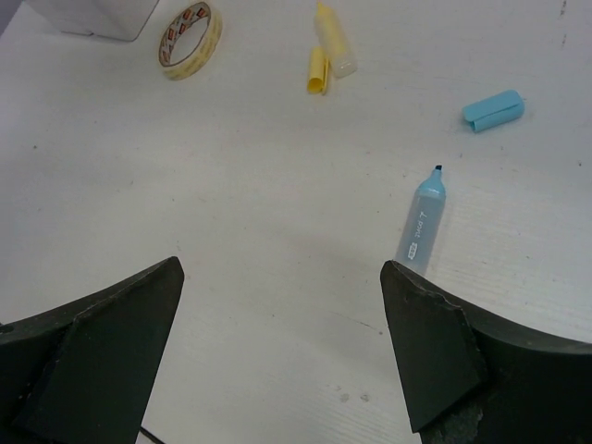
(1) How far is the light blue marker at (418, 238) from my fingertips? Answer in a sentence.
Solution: I'd put it at 160mm.
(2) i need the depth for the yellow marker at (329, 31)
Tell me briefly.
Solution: Depth: 366mm.
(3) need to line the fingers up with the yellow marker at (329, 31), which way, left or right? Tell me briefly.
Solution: Right, no doubt.
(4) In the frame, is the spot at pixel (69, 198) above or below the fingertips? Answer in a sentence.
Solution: In the frame, the spot at pixel (69, 198) is above the fingertips.
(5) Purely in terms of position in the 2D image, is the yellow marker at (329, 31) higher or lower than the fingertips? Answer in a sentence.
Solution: The yellow marker at (329, 31) is higher in the 2D image.
